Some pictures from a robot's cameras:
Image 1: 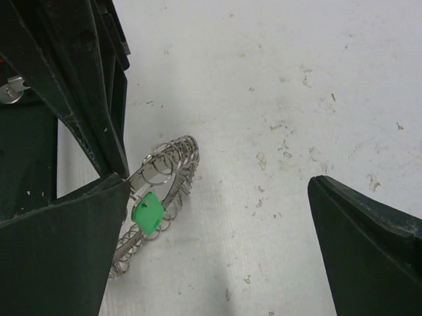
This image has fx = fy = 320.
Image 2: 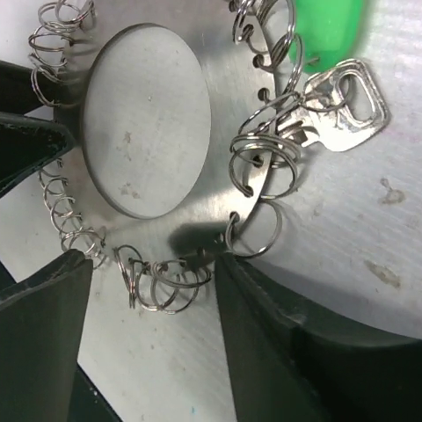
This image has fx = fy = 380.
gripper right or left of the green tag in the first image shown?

right

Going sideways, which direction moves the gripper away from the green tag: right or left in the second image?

left

